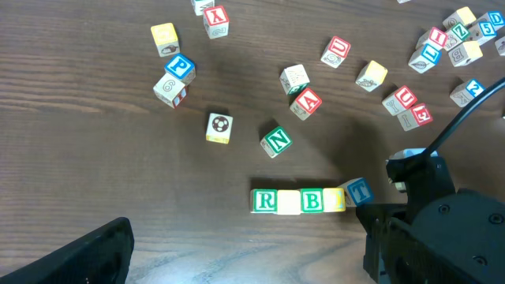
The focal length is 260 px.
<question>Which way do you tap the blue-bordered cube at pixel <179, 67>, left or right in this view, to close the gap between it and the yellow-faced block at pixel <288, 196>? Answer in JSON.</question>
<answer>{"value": "right"}</answer>
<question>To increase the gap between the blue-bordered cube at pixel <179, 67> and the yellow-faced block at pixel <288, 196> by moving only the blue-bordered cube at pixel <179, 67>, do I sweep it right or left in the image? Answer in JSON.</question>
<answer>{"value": "left"}</answer>
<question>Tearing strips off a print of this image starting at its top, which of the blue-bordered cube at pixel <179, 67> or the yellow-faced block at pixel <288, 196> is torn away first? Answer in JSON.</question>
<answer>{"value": "the blue-bordered cube"}</answer>
